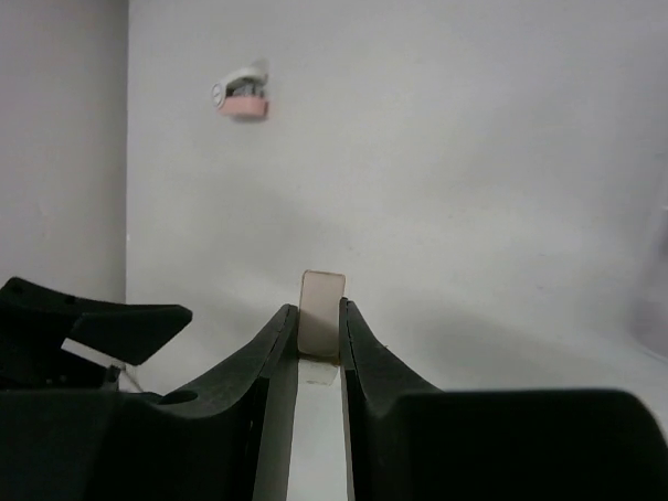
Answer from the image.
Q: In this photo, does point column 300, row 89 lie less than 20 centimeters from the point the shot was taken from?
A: Nope
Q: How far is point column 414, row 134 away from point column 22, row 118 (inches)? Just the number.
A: 25.4
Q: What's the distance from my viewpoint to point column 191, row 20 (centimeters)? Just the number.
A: 51.4
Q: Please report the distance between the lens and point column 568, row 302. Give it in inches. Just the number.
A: 8.8
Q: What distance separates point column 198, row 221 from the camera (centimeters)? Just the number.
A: 52.9
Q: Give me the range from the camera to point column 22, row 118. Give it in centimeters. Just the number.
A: 65.0
